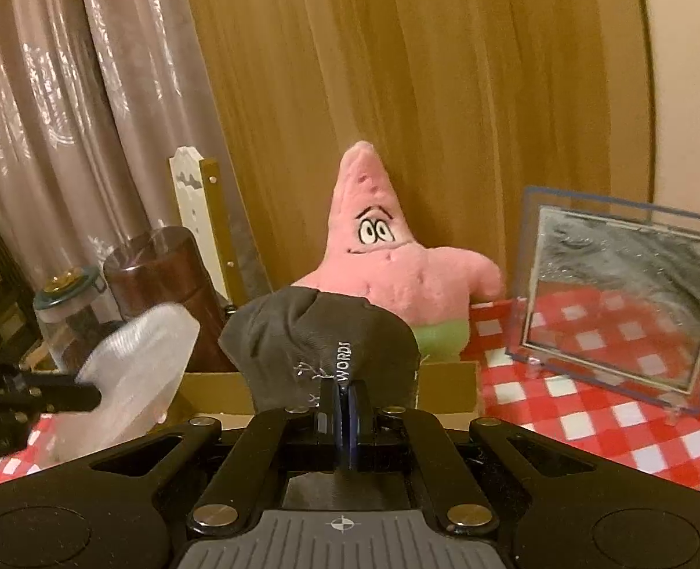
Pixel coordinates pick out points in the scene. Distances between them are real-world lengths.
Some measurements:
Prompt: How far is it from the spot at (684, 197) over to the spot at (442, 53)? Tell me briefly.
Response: Close to 30.5 centimeters.

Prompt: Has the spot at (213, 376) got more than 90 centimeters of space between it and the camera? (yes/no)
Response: No.

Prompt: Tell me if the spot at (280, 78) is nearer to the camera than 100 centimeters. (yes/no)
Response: Yes.

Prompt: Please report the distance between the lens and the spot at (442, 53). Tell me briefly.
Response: 39.2 centimeters, roughly.

